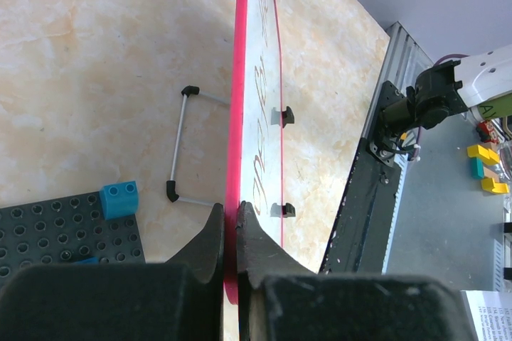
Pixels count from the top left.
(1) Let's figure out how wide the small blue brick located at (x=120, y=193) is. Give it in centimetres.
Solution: 3.4cm
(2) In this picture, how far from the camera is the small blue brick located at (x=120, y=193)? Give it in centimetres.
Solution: 29.9cm
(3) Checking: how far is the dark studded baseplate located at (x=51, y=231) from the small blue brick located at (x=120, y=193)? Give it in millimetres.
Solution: 72mm
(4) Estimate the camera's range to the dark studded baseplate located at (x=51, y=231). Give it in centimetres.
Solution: 28.9cm
